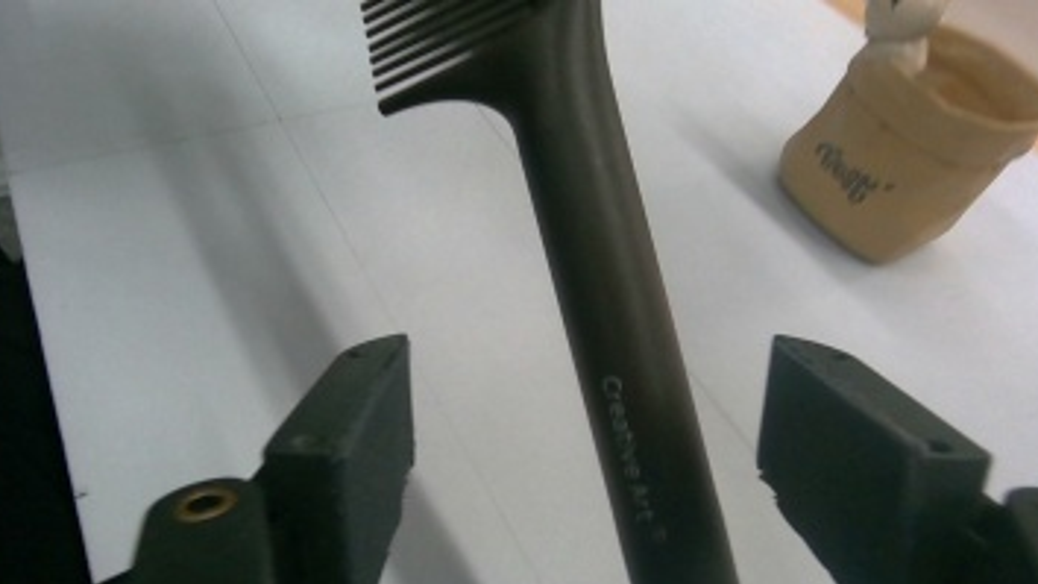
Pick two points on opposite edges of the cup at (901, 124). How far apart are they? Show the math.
Real span ≈ 7.4 cm
Edges: (848, 71), (974, 197)
Span in pixels = √((974 - 848)² + (197 - 71)²) = 178 px
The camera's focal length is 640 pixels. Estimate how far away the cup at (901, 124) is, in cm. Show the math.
Depth = focal length · real span / span in pixels = 640 · 7.4 / 178 = 26.6 cm
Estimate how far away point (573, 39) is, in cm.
8.1
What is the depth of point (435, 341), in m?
0.235
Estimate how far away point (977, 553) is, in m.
0.069
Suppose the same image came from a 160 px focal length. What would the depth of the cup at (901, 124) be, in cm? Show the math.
Depth = focal length · real span / span in pixels = 160 · 7.4 / 178 = 6.7 cm
